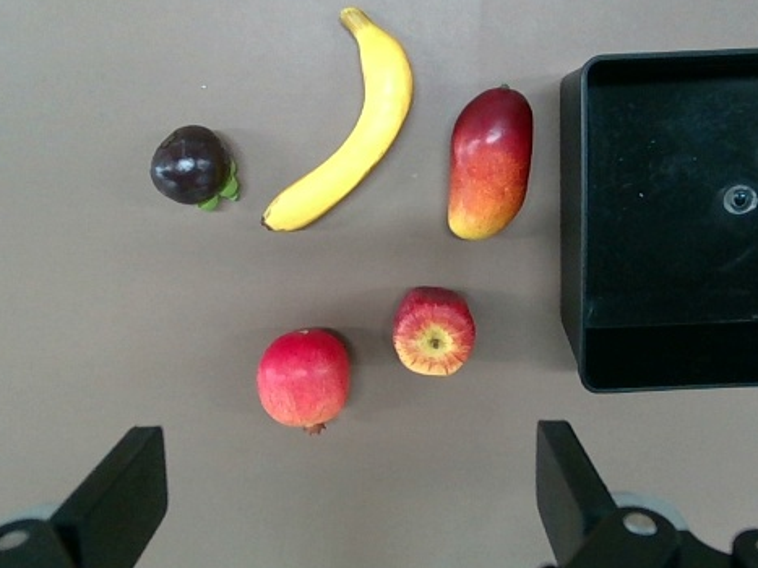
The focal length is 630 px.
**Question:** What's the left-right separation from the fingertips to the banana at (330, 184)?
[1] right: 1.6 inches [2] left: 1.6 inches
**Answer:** 2

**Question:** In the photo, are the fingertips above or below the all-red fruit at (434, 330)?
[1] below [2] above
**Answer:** 1

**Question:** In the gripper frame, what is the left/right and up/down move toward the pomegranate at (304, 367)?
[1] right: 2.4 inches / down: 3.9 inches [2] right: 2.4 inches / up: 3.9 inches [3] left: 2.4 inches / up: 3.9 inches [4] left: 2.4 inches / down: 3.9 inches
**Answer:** 4

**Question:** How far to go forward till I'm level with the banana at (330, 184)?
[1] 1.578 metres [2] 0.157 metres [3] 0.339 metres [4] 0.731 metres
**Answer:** 3

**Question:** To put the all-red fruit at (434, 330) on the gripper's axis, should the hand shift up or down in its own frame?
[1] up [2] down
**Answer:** 2

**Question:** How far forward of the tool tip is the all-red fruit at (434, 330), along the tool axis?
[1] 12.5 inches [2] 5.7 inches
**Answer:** 1

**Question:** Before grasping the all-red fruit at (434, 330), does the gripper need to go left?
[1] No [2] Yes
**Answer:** 1

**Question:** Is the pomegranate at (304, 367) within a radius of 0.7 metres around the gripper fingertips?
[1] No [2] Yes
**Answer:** 2

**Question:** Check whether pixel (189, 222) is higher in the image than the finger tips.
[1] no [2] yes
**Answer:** 2

